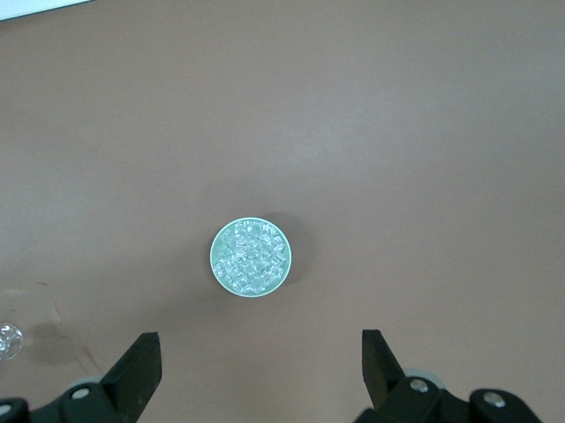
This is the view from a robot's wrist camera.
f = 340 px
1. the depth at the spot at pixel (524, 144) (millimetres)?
601 mm.
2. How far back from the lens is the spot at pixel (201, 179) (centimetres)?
60.5 cm.
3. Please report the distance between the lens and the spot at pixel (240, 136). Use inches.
23.6 in.
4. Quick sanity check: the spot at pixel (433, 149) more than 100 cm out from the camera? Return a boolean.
False
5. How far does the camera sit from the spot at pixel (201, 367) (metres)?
0.637 m.
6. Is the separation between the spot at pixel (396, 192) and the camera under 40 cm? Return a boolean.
False
